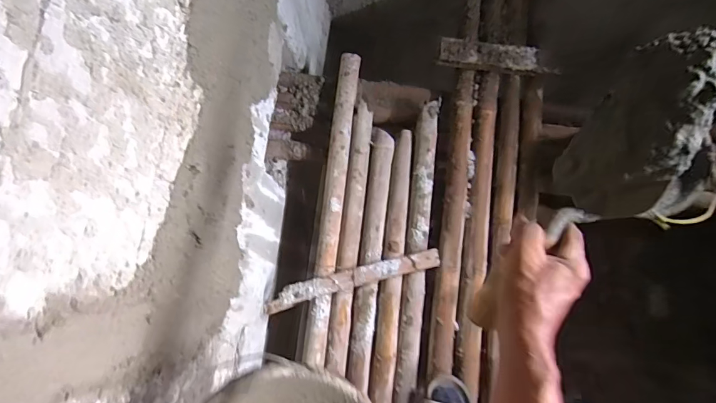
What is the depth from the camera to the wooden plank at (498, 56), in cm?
100.0
